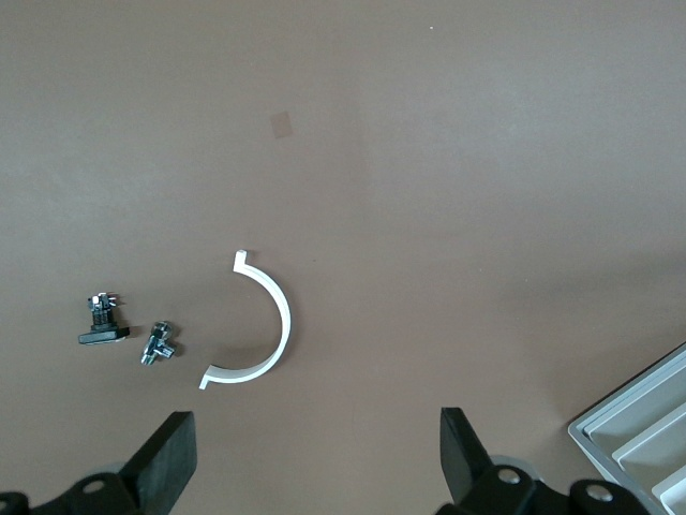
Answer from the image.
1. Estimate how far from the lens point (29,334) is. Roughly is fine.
Estimated at 56 centimeters.
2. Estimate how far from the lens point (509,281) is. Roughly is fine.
Estimated at 55 centimeters.
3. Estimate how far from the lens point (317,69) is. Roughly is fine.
Estimated at 50 centimeters.
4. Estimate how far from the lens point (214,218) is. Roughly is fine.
Estimated at 53 centimeters.
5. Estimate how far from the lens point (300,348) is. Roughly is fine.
Estimated at 56 centimeters.
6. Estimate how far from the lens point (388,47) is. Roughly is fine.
Estimated at 50 centimeters.
